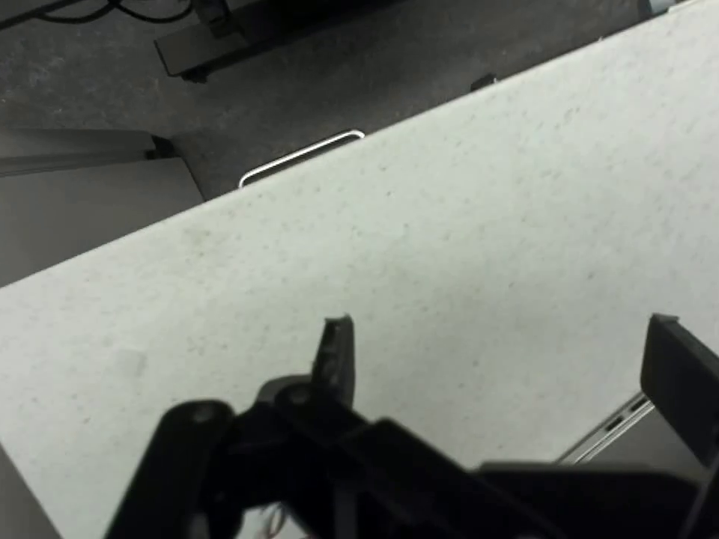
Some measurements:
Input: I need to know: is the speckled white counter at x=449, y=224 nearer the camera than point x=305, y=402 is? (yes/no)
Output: no
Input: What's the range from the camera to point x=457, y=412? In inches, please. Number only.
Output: 13.6
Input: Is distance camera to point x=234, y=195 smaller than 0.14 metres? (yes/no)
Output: no
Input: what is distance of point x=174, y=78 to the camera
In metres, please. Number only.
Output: 1.166
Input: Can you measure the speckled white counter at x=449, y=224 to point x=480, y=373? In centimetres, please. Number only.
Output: 9.6
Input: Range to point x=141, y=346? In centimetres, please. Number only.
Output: 33.3
